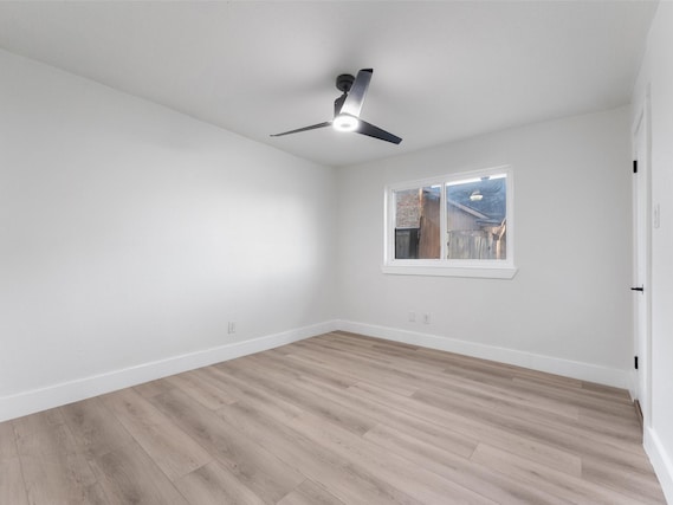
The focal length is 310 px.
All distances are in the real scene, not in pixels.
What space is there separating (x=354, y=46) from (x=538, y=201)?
97.2 inches

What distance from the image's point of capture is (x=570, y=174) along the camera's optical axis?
3.08 m

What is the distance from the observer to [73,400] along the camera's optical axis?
2.37 metres

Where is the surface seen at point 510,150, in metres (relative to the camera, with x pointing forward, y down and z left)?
(3.42, -1.11, -1.90)

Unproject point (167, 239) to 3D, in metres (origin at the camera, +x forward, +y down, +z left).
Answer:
(2.97, -0.13, 1.64)

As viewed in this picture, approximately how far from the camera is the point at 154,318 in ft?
9.43

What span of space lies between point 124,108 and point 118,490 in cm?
282

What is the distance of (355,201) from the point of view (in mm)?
4791

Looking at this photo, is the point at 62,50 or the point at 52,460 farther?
the point at 62,50

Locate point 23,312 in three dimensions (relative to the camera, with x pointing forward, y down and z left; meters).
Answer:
(2.19, 0.43, 2.26)

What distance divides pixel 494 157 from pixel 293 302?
9.99ft

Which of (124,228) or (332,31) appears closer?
(332,31)

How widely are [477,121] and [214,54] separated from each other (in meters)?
2.52

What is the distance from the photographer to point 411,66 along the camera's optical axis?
2.30 m

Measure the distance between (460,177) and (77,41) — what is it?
3.74 metres

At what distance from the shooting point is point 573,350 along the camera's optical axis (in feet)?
9.98

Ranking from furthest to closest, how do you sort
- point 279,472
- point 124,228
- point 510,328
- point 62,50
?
point 510,328
point 124,228
point 62,50
point 279,472

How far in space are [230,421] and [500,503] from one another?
1679 millimetres

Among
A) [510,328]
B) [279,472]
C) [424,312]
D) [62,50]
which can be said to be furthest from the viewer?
[424,312]

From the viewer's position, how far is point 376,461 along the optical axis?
1.77 meters

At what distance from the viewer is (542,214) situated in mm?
3246

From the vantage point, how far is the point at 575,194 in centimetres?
306
